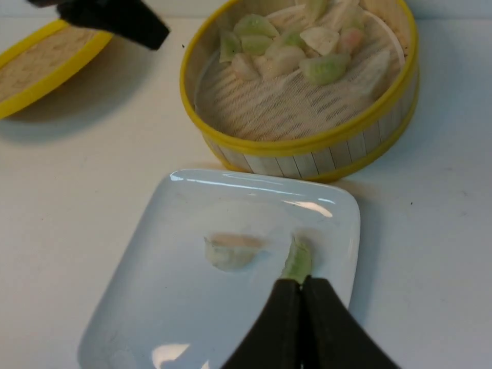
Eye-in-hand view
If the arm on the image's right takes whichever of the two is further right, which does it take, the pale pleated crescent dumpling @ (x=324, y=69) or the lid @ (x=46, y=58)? The pale pleated crescent dumpling
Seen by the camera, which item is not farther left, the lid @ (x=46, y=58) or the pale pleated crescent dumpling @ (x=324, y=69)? The pale pleated crescent dumpling
